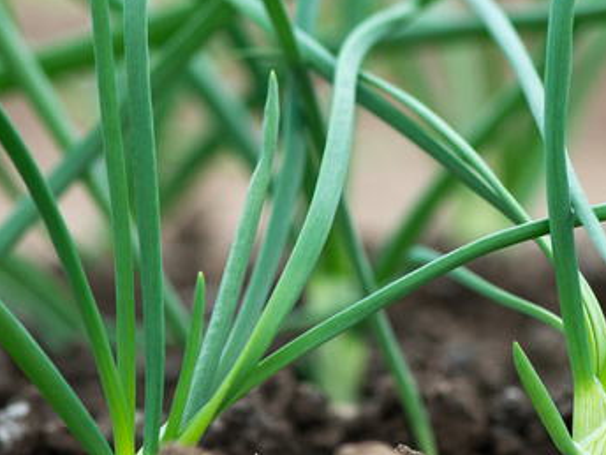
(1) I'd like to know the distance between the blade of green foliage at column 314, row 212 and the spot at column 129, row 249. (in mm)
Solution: Measured in 3D, the distance from the blade of green foliage at column 314, row 212 to the spot at column 129, row 249 is 41 millimeters.
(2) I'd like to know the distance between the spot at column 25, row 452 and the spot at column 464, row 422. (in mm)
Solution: Measured in 3D, the distance from the spot at column 25, row 452 to the spot at column 464, row 422 is 122 millimeters.
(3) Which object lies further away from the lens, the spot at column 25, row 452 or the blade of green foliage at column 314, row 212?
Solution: From the camera's viewpoint, the farther of the spot at column 25, row 452 and the blade of green foliage at column 314, row 212 is the spot at column 25, row 452.
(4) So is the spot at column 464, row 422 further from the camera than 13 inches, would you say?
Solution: yes
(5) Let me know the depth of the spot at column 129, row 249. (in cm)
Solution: The camera sees the spot at column 129, row 249 at a depth of 36.2 centimeters.
